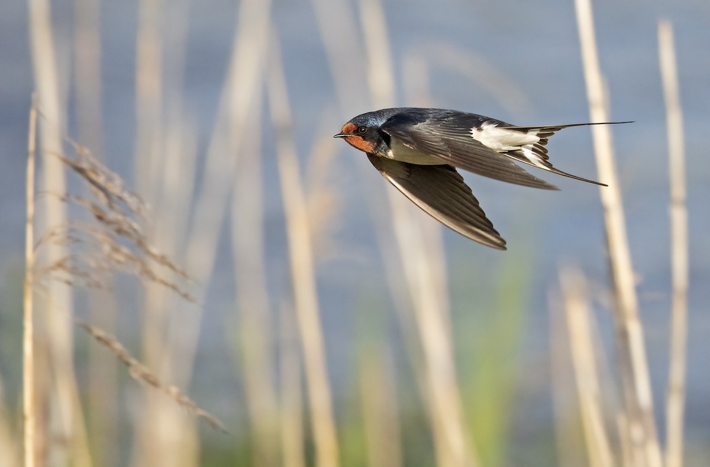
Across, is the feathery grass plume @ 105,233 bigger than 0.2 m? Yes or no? No
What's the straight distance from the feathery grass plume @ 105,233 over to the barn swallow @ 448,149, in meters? 0.302 m
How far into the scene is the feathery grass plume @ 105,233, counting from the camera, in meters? 0.875 m
